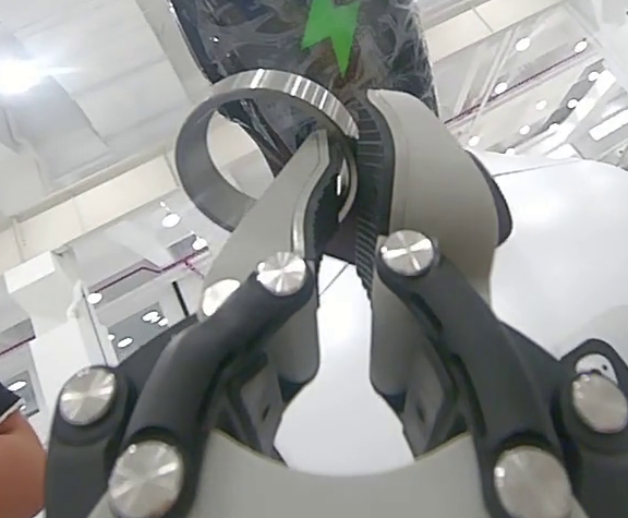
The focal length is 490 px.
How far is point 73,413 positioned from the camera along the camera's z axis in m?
0.078

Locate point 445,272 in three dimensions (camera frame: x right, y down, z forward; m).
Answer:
(0.023, 0.001, 0.085)

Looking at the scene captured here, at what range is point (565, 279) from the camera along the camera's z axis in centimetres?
29.0

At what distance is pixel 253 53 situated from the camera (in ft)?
0.910

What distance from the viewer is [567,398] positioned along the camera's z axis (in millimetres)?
73

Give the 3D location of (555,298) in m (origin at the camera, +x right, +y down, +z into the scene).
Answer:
(0.140, 0.021, 0.285)

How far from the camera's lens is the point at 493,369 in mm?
73

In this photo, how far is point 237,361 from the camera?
0.081 m

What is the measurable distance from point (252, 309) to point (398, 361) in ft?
0.096

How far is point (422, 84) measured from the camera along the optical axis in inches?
12.18

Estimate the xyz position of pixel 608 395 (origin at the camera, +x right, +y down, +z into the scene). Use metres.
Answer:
(0.041, 0.018, 0.072)

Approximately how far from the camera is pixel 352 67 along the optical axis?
28.6 cm

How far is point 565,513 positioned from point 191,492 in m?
0.042

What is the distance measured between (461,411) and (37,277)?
417.3 centimetres

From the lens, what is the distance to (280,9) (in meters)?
0.267
